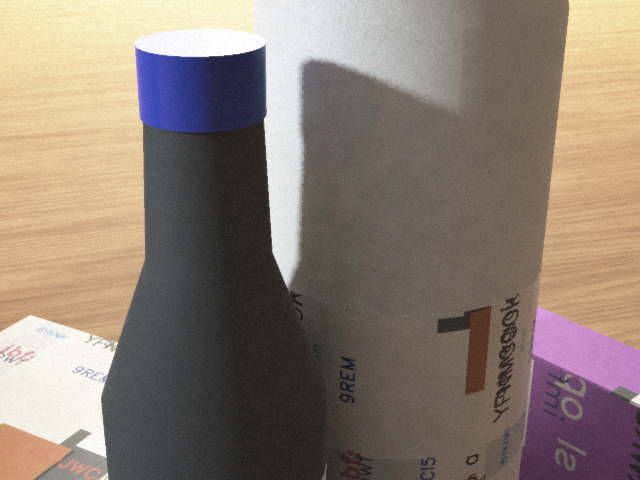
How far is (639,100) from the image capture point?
1.065 meters

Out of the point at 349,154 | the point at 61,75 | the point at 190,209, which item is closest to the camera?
the point at 190,209

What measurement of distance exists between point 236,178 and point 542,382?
0.625ft

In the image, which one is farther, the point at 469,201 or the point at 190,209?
the point at 469,201

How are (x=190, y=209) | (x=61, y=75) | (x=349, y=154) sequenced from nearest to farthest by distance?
(x=190, y=209)
(x=349, y=154)
(x=61, y=75)

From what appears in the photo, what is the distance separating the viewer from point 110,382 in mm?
246

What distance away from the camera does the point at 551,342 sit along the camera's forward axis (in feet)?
1.231

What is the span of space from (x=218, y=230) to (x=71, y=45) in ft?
3.796

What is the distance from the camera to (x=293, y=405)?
240mm

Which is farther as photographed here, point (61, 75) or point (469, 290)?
point (61, 75)

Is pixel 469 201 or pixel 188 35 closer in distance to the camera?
pixel 188 35

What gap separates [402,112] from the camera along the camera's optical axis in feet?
0.784

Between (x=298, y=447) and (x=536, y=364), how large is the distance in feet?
0.498

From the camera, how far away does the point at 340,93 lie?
242mm

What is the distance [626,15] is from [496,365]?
4.600 feet

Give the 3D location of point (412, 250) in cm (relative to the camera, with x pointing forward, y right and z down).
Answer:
(25.4, 2.4, 0.3)

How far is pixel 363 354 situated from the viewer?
268 mm

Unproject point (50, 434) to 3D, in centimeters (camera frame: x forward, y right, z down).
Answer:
(44.8, -12.5, 9.1)

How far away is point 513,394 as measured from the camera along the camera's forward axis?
290 millimetres

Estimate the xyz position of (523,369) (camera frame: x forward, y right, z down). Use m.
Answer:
(0.292, 0.062, 0.039)

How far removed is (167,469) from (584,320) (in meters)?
0.407

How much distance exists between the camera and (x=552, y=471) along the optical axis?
374 millimetres

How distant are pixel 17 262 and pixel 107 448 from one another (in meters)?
0.439
